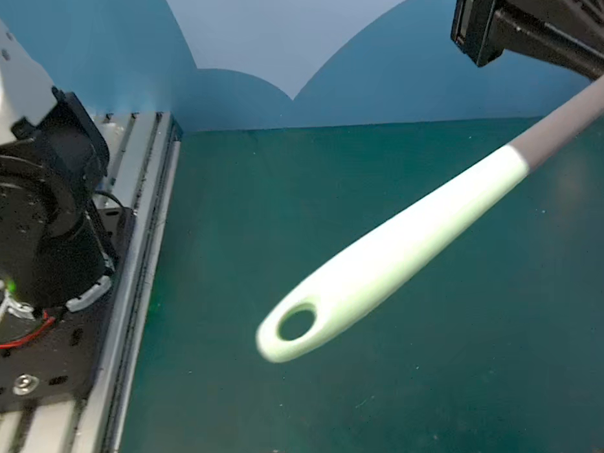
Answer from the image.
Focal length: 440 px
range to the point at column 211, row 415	34.6 cm
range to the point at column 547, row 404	30.6 cm
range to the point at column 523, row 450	28.5 cm
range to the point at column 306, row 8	60.8 cm
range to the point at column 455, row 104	67.6 cm
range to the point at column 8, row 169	33.4 cm
